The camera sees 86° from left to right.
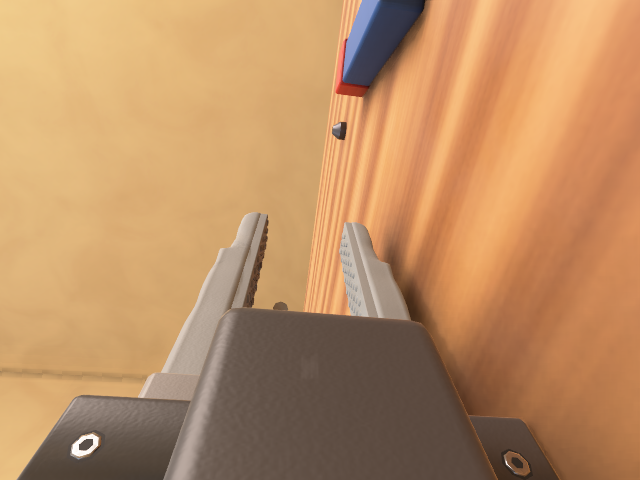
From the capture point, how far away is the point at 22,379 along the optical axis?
7.093 ft

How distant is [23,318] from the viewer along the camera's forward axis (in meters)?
2.02

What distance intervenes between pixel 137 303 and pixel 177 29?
1454mm

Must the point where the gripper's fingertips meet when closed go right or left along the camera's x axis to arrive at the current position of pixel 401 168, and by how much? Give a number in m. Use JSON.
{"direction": "right", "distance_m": 0.044}

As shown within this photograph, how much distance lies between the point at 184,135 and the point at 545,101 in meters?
1.73

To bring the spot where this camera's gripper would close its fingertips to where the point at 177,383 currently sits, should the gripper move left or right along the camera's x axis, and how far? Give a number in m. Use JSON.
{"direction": "left", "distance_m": 0.022}

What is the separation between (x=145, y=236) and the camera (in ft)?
5.94

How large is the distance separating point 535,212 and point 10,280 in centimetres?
254.5

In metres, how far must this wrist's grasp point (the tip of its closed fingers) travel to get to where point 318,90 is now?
1.51

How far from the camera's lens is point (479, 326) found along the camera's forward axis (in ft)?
0.27

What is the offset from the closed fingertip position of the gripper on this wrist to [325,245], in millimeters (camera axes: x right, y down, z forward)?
(14, 10, 259)

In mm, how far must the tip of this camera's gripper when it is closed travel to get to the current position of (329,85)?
1515

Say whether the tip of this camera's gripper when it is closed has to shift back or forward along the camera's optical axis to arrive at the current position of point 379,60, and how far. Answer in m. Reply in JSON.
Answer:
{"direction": "forward", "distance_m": 0.027}

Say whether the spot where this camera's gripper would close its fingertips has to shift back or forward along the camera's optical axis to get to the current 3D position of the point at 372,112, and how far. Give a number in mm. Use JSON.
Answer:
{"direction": "forward", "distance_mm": 57}

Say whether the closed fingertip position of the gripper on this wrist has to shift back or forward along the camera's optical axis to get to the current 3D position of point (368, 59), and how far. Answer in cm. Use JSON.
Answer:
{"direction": "forward", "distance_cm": 2.7}

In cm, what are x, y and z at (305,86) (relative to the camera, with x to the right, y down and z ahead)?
(-6.4, -68.0, 151.8)

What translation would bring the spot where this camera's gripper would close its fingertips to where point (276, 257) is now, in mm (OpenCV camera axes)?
(-234, 101, 1736)

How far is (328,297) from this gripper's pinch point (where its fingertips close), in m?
0.20

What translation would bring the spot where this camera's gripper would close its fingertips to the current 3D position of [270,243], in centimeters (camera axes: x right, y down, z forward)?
(-26.2, 2.2, 169.5)

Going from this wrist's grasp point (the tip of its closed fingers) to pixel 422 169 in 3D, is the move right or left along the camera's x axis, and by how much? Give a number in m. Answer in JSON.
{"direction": "right", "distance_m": 0.046}
